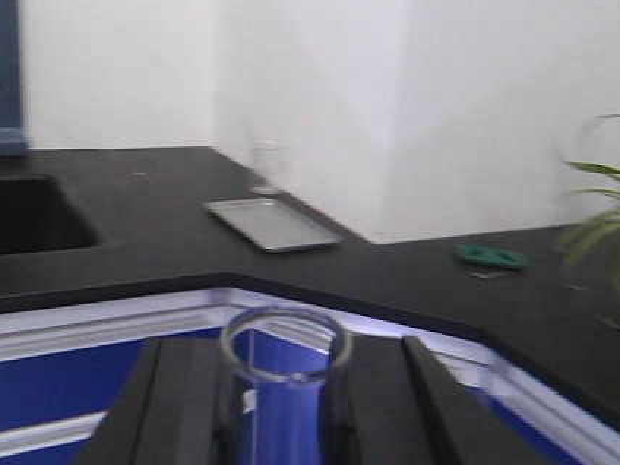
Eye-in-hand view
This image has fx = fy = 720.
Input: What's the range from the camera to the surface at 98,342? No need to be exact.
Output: 101 cm
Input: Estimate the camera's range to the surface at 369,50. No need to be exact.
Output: 119 cm
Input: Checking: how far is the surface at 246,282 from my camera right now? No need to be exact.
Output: 105 cm
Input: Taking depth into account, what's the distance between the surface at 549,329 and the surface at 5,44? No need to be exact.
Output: 118 cm
